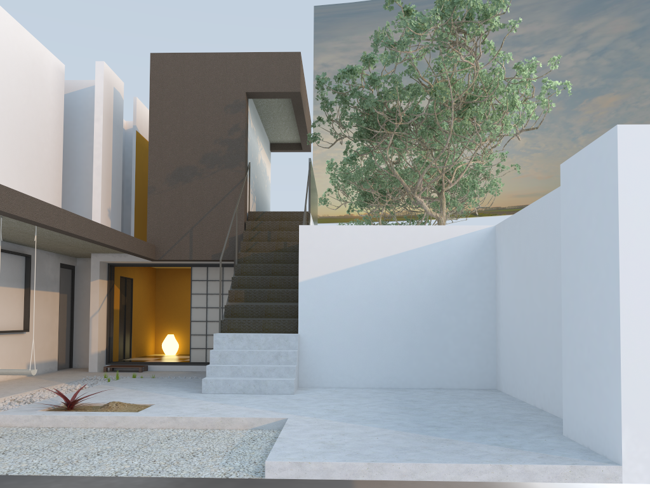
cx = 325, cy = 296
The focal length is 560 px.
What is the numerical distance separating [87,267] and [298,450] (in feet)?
28.4

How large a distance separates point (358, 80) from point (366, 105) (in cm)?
1466

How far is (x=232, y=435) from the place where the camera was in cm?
505

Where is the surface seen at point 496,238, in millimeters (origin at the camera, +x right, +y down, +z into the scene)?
(2351, -802, 7703)

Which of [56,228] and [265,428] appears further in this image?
[56,228]

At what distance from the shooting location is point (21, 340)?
30.4 ft

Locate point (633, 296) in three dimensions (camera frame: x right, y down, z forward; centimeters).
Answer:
(203, 0, 368)

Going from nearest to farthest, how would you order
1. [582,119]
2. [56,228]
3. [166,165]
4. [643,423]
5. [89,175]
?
[643,423] → [56,228] → [166,165] → [89,175] → [582,119]

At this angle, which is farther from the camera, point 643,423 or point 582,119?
point 582,119

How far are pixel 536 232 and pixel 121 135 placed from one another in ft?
28.5

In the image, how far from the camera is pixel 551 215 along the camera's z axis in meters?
5.67

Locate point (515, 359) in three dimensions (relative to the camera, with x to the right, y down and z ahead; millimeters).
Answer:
(2320, 767, 6839)

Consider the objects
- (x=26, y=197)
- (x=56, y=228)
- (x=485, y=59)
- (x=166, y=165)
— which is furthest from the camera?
(x=485, y=59)

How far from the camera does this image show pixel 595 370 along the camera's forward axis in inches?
159

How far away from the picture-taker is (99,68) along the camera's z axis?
10.5 meters

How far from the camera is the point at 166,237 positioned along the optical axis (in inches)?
395

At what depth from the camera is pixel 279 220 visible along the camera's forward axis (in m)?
10.2

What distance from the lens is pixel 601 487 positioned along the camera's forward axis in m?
5.70

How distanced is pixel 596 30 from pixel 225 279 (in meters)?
16.4

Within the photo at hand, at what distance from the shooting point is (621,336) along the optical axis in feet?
12.1

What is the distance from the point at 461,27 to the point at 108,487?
289 inches

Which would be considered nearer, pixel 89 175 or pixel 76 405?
pixel 76 405

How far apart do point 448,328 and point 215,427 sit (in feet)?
12.2
